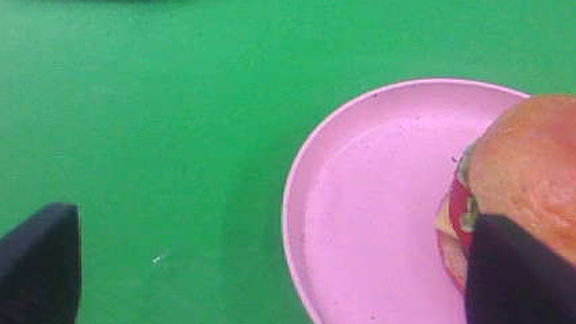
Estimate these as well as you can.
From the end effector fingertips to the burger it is 9.1 in.
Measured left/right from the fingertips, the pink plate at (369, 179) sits 2.4 in right.
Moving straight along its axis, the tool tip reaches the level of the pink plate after 10.5 in.
